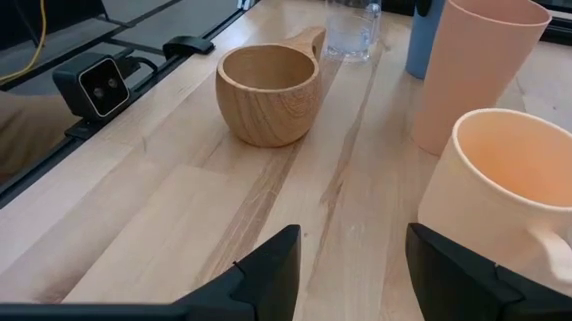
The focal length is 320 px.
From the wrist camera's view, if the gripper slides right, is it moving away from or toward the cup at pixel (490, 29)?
toward
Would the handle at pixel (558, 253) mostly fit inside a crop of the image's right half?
yes
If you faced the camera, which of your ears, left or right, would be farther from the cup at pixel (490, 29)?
right
